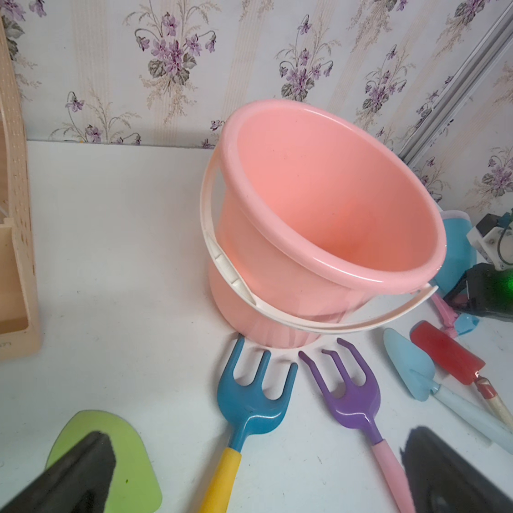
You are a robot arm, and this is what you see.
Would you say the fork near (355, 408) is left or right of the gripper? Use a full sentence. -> In the photo, the fork near (355, 408) is found to the right of the gripper.
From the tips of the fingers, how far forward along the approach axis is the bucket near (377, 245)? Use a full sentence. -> Projected onto the approach axis, the distance from the fingertips to the bucket comes to 25.4 cm.
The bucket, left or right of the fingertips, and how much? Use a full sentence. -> The left/right gap between the gripper fingers and the bucket measures 13.0 cm to the right.
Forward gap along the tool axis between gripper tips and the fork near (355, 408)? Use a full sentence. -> The fingertips would come level with the fork near (355, 408) after a forward move of 17.2 cm.
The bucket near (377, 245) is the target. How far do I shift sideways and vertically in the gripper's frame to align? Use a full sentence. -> In the end effector's frame, pointing the fingers straight at the bucket near (377, 245) calls for a shift of 13.0 cm to the right and 4.4 cm down.
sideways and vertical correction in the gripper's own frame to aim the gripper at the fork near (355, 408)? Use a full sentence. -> Aligning the claw with the fork near (355, 408) in the tool frame takes 10.4 cm to the right and 19.0 cm down.
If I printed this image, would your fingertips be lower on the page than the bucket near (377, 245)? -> Yes.
